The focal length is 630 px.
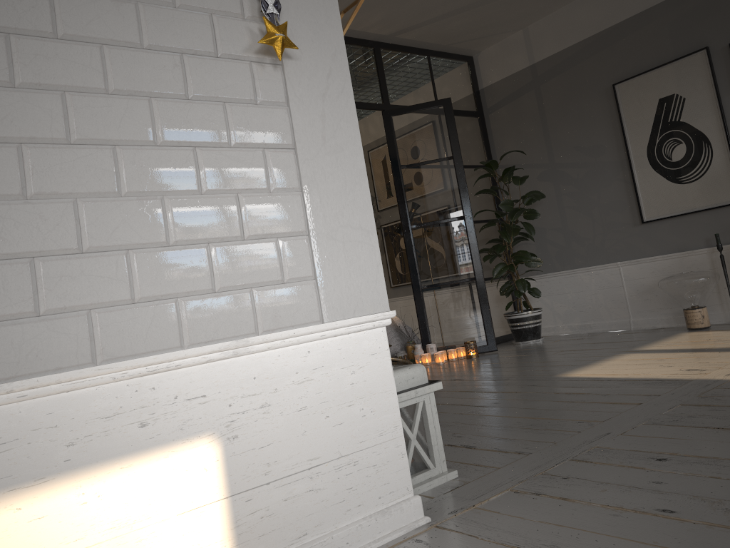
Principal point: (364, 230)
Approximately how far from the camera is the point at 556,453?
7.25ft

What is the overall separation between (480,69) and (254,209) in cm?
554

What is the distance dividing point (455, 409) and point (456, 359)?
83.3 inches

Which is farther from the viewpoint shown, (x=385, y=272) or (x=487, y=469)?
(x=385, y=272)

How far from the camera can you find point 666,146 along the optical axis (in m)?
5.17

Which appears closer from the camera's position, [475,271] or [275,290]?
[275,290]

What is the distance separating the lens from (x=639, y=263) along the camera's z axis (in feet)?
17.8

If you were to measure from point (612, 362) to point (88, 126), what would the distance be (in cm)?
353

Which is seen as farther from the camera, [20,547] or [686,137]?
[686,137]

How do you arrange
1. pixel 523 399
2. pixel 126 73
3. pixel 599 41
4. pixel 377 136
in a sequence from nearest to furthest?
pixel 126 73, pixel 523 399, pixel 599 41, pixel 377 136

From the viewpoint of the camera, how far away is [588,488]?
181 cm

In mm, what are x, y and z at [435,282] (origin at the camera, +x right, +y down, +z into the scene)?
(633, 458, 5630)

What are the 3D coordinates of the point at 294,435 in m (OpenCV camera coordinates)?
(-0.18, 0.51, 1.58)

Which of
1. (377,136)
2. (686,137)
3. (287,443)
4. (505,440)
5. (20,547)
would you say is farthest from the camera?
(377,136)

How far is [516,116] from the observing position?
6.35 meters

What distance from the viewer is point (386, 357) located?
71.0 inches

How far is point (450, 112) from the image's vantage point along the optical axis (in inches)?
226

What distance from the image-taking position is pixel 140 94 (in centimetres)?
149

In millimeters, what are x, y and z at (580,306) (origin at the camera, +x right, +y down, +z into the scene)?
(2020, 708, 5909)

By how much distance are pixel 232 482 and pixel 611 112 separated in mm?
5045

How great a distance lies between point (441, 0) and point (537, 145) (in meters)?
1.75

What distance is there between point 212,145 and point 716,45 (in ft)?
15.3

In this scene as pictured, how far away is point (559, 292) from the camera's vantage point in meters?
6.08
